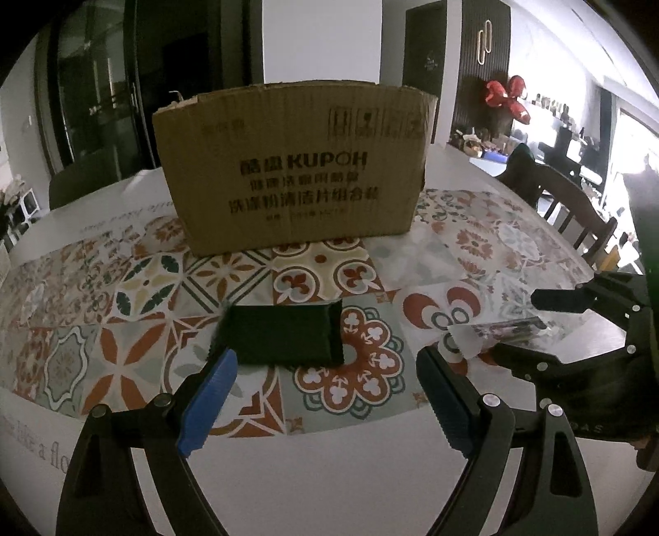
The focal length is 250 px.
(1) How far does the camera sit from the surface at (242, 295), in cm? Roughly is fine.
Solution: 20
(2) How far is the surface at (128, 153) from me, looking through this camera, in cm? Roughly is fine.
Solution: 105
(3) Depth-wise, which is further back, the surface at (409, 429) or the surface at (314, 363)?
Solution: surface at (314, 363)
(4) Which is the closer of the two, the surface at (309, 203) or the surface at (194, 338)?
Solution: surface at (194, 338)
